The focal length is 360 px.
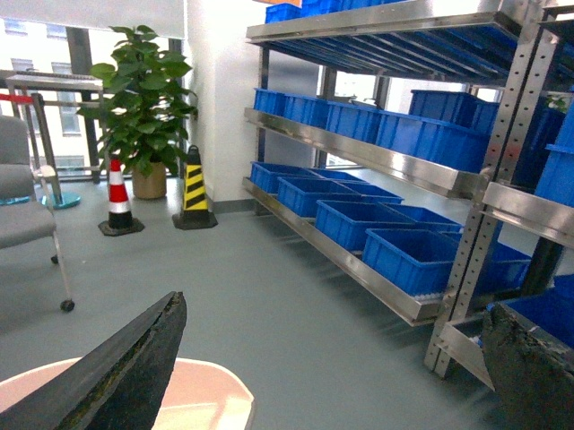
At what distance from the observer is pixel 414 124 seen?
1421mm

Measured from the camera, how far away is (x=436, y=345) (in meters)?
1.58

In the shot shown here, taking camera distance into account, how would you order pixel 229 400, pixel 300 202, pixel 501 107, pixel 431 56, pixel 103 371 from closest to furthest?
pixel 103 371 < pixel 229 400 < pixel 501 107 < pixel 431 56 < pixel 300 202

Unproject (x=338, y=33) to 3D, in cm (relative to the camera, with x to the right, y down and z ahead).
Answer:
(22.6, -92.5, 175.9)

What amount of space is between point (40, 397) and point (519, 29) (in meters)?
1.48

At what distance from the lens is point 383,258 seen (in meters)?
1.67

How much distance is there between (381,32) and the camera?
1.51m

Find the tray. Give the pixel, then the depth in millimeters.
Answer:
[193,399], 259 millimeters

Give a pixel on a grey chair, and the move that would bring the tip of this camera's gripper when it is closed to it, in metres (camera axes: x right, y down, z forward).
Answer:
(28, 206), offset (-1.376, -0.105, 1.764)

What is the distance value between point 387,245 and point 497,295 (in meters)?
0.67

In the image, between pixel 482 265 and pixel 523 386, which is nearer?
pixel 523 386

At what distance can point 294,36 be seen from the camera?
2114mm

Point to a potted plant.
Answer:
(149, 98)

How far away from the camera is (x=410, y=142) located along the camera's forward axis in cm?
144.1

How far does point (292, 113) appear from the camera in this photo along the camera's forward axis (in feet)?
7.34

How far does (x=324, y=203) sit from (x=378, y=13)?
97.6 cm

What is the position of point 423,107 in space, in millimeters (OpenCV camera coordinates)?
(737, -643, 2018)

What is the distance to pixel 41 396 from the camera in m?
0.07

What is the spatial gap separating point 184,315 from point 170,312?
1.5cm
